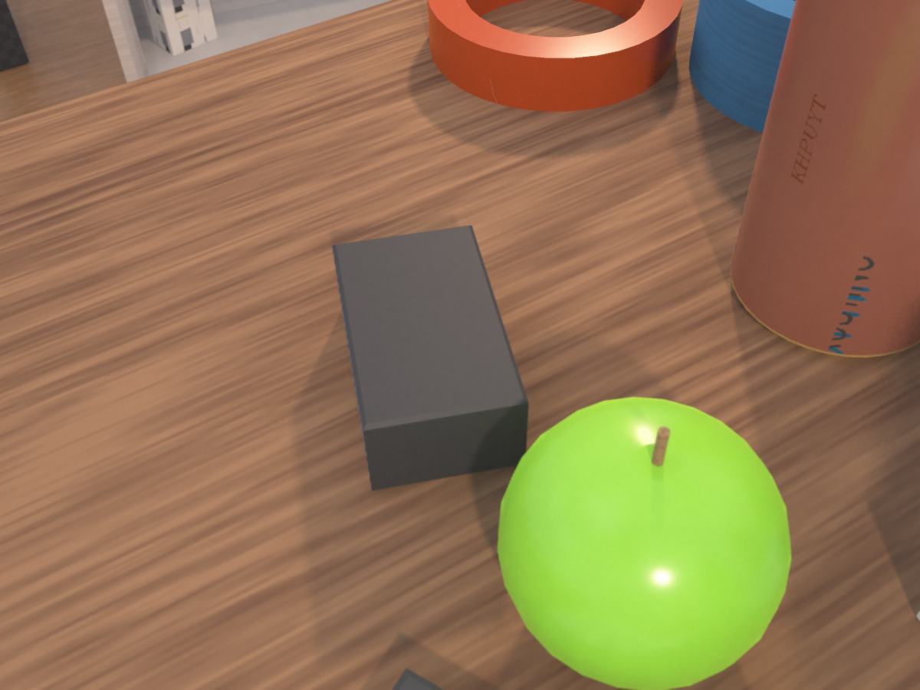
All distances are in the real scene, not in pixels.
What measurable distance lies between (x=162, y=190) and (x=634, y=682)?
251mm

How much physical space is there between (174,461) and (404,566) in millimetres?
75

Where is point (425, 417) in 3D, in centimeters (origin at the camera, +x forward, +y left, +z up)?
(25.3, 0.9, -1.9)

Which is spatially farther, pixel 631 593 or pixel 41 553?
pixel 41 553

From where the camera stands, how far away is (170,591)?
25.2 centimetres

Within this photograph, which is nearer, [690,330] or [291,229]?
[690,330]

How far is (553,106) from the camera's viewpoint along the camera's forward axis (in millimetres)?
393

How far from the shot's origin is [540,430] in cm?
28.6

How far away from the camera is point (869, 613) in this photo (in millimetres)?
245

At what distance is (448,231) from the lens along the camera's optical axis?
302 millimetres

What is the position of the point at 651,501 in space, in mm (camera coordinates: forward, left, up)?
(198, -38, -32)

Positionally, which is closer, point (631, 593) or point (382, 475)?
point (631, 593)

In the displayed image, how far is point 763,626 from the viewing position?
0.207m

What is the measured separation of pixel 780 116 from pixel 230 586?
193mm

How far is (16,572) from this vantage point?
257mm

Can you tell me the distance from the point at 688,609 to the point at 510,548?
0.132 feet

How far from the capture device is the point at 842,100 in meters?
0.244
